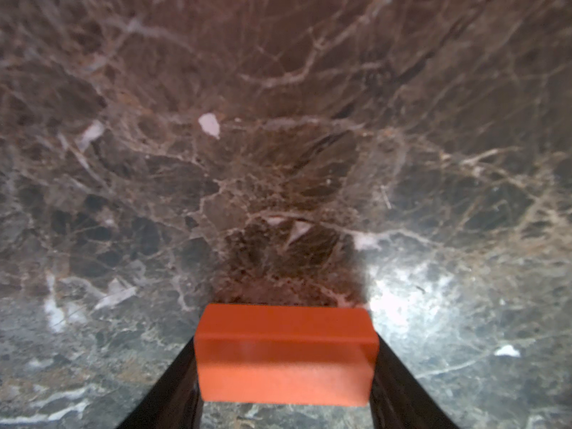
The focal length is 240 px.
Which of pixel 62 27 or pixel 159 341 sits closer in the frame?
pixel 62 27

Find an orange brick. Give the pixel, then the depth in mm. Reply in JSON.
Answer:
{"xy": [283, 356], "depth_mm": 79}

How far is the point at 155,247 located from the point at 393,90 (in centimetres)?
9.0

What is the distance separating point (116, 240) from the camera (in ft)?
0.28

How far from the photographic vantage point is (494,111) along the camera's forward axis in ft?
0.22

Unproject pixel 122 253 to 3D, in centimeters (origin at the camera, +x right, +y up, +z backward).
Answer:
(-5.9, -1.3, -8.7)

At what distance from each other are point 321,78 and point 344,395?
3.78 inches

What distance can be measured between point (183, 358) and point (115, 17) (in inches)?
3.77

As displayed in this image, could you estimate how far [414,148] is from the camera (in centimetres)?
7.2

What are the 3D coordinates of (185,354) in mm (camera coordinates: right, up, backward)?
(-34, -44, -81)

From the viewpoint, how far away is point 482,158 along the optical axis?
7.2cm

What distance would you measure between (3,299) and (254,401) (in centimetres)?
10.6

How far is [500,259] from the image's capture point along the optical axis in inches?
3.28

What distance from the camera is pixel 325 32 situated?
62 millimetres

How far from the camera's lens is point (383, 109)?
0.07 meters

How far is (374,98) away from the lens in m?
0.07

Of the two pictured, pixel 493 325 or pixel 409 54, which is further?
pixel 493 325
